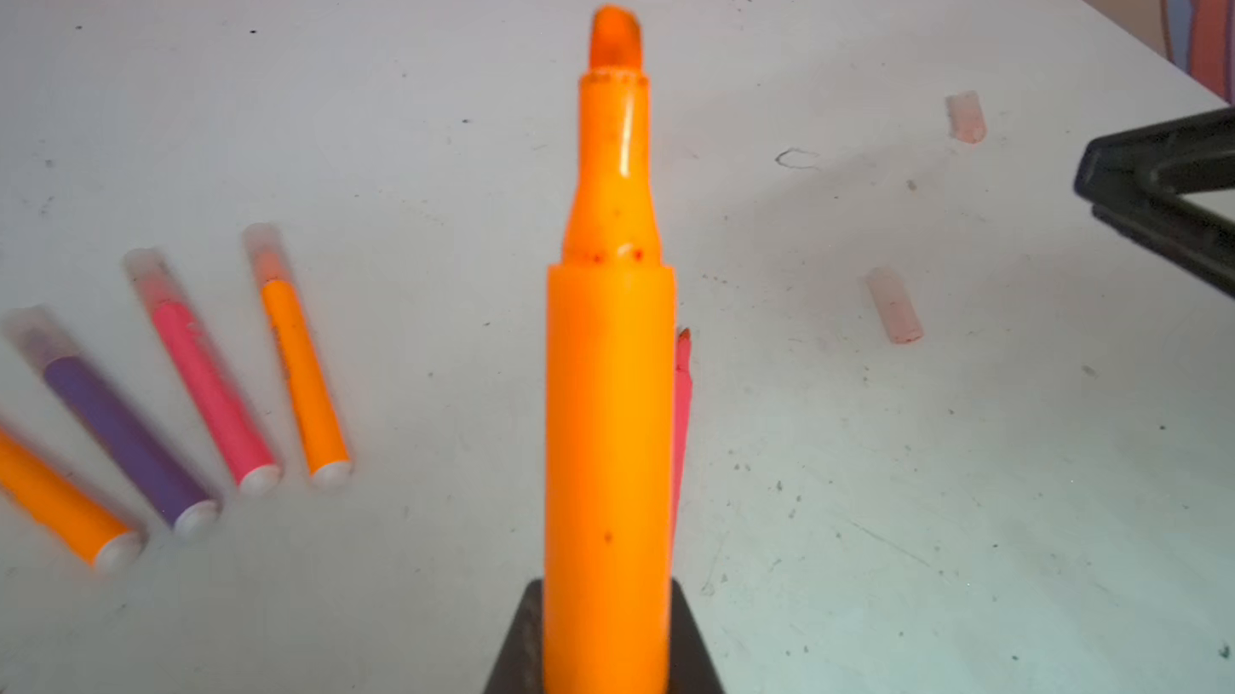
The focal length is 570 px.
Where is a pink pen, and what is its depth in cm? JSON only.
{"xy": [218, 402], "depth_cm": 24.1}
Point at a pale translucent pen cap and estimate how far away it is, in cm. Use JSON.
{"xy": [31, 328], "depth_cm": 26.0}
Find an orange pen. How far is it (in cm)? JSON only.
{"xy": [610, 295], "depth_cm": 7.0}
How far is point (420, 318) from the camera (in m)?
0.285
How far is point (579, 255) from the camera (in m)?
0.073
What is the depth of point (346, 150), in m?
0.335
